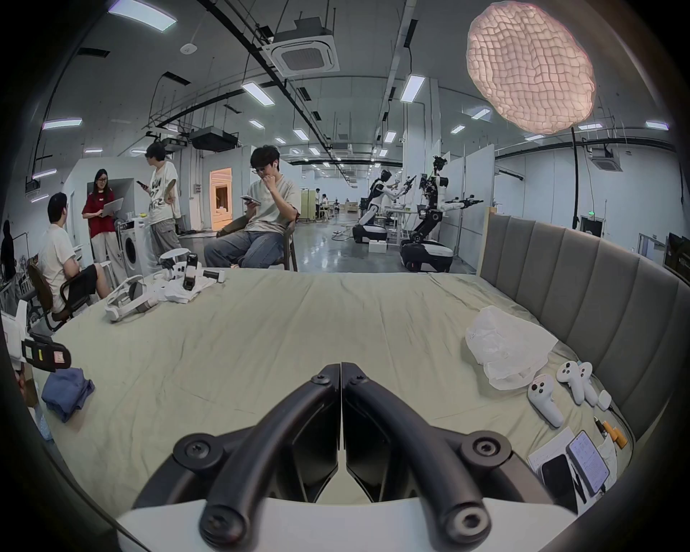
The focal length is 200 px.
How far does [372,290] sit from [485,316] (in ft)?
1.446

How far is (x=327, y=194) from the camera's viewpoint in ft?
22.714

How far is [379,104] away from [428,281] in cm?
708.7

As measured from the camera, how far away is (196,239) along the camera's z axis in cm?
498.8

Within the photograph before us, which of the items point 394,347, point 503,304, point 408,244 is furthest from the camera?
point 408,244

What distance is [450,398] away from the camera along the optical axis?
321mm

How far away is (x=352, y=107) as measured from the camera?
17.938ft

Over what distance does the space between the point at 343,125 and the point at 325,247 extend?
5.720 meters

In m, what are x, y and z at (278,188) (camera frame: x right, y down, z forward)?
(-0.505, -0.667, 1.410)

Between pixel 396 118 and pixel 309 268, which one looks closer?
pixel 309 268

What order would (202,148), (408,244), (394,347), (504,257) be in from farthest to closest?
(202,148)
(408,244)
(504,257)
(394,347)

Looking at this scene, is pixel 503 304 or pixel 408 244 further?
pixel 408 244

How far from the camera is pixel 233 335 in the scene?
0.487 metres

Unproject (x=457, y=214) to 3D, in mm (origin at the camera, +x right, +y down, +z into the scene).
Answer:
(1967, -1093, 3138)

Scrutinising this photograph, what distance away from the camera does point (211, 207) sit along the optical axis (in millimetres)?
6213

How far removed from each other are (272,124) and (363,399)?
8.485 meters

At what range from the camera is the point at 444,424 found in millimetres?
267

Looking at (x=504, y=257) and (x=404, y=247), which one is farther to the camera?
(x=404, y=247)

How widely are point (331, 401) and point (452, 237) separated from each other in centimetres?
393.5

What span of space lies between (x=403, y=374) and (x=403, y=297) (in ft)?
1.275

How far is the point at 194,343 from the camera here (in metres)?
0.432

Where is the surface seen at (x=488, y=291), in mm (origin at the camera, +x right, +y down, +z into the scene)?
(634, 66, 764)

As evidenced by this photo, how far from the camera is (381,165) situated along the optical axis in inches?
253.69
